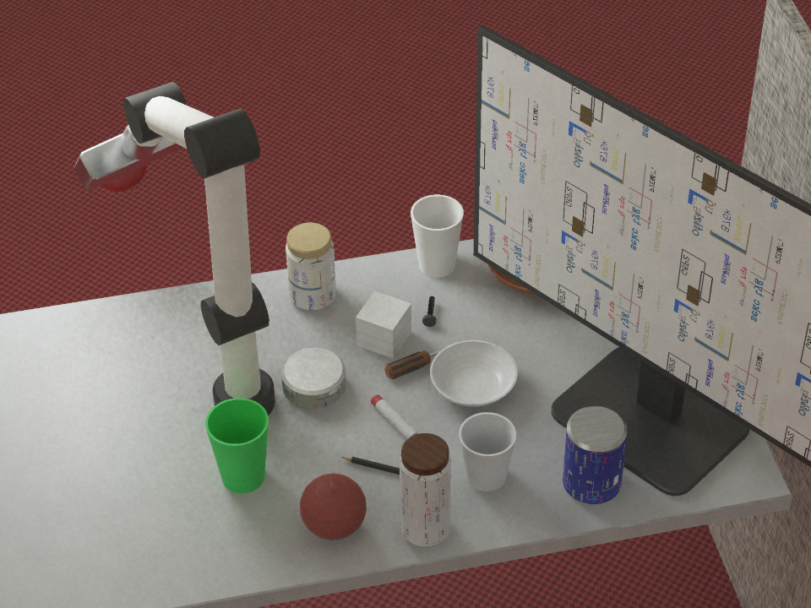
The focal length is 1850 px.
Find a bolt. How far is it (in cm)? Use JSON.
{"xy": [430, 317], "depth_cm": 252.4}
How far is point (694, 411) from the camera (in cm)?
241.1
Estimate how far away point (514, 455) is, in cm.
237.5
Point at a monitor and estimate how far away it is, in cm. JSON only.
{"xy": [647, 264], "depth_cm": 223.4}
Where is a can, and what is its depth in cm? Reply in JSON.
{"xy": [313, 377], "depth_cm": 242.7}
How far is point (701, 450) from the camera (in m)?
2.365
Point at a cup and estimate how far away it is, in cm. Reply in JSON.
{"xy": [487, 449], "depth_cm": 235.3}
